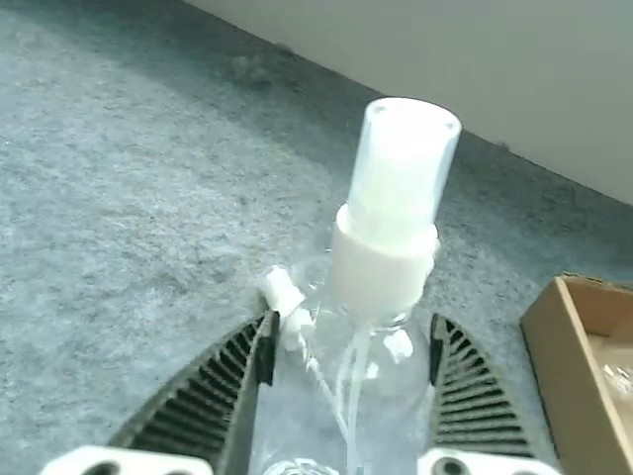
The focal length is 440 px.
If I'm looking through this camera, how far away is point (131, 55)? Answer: 39.1 cm
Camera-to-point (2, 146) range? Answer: 27.6 cm
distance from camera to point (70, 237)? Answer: 24.1 cm
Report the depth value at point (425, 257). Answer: 9.5 cm
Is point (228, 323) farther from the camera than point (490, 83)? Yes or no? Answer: No
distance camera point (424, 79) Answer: 43.5 cm
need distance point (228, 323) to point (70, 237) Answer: 9.9 cm
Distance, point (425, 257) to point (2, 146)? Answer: 29.3 cm
